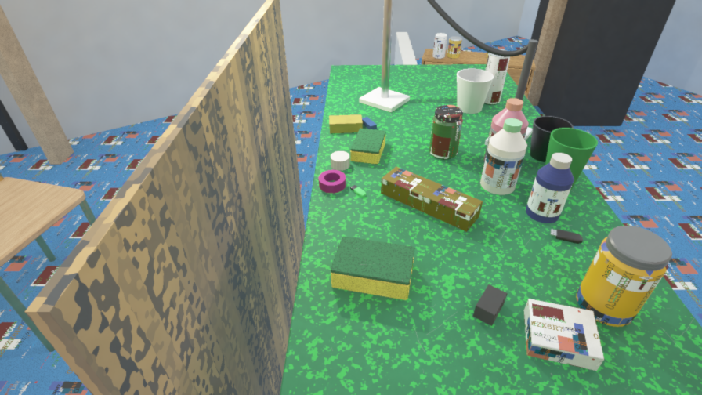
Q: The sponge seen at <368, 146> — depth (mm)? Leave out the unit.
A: 870
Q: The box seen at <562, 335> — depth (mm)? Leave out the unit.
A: 511
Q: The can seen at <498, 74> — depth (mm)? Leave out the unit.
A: 1035
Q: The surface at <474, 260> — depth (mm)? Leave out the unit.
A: 649
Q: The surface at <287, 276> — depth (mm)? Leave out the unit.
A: 1366
